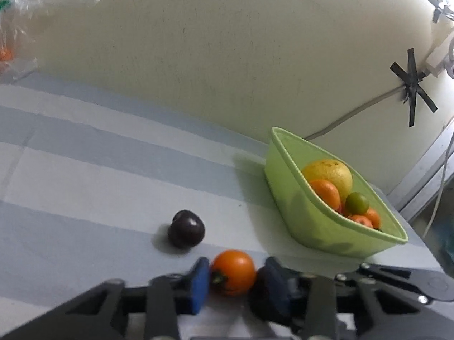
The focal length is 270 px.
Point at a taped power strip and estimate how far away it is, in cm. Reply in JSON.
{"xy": [447, 52], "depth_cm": 33.3}
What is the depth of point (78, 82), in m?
0.28
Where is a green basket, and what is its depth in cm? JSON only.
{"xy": [307, 228], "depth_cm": 23.7}
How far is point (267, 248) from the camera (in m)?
0.22
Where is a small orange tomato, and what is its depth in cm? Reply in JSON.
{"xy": [234, 272], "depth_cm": 15.0}
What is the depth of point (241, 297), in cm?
16.9
